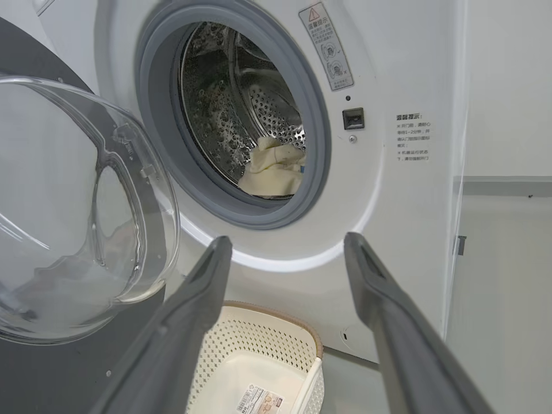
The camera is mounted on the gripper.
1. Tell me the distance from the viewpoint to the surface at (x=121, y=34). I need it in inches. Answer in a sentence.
The estimated depth of the surface at (x=121, y=34) from the camera is 15.8 inches.
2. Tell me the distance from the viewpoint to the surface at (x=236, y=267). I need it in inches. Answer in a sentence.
The estimated depth of the surface at (x=236, y=267) from the camera is 22.1 inches.
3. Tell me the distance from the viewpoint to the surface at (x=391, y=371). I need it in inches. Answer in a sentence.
The estimated depth of the surface at (x=391, y=371) from the camera is 2.6 inches.
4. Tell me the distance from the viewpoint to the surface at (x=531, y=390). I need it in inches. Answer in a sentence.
The estimated depth of the surface at (x=531, y=390) from the camera is 16.9 inches.
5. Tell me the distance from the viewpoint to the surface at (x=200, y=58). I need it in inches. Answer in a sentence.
The estimated depth of the surface at (x=200, y=58) from the camera is 19.6 inches.
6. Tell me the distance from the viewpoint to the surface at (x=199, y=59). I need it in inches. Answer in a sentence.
The estimated depth of the surface at (x=199, y=59) from the camera is 19.6 inches.
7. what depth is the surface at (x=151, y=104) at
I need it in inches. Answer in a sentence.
From the viewpoint of this photo, the surface at (x=151, y=104) is 18.1 inches away.
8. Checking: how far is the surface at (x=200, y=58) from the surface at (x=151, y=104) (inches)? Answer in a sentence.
The real-world distance between the surface at (x=200, y=58) and the surface at (x=151, y=104) is approximately 4.9 inches.
